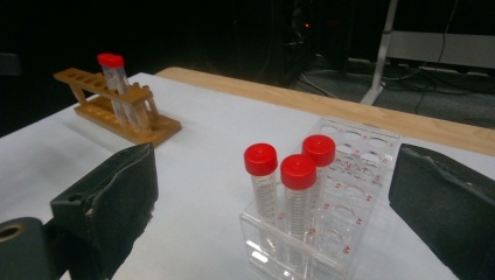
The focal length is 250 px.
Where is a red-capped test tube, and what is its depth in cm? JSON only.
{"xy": [319, 144], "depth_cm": 15.9}
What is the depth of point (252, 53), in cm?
155.7
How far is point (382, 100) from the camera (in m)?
1.552
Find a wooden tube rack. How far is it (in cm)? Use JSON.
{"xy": [159, 126], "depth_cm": 40.7}
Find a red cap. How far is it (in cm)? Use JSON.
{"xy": [260, 154], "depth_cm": 15.7}
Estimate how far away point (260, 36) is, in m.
1.479
